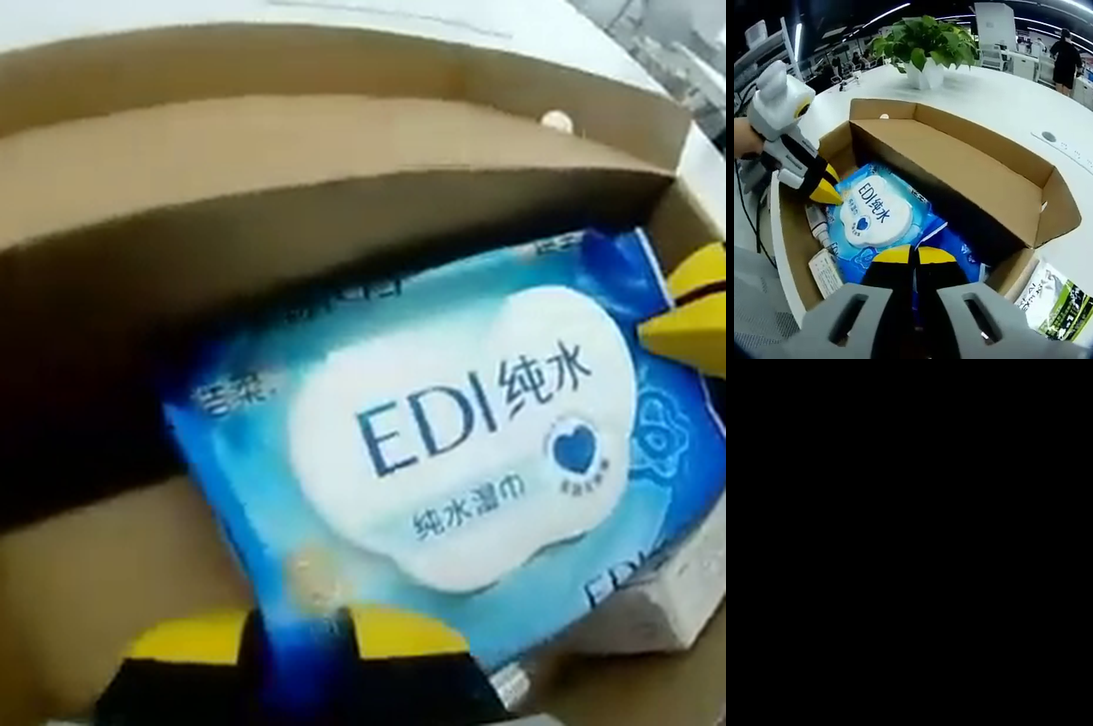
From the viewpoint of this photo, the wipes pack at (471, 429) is 130mm away.
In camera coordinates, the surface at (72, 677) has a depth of 99mm.
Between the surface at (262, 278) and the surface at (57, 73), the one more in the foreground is the surface at (262, 278).
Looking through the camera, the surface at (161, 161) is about 104mm away.
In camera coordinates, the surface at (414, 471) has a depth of 123mm.
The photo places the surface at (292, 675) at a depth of 98mm.
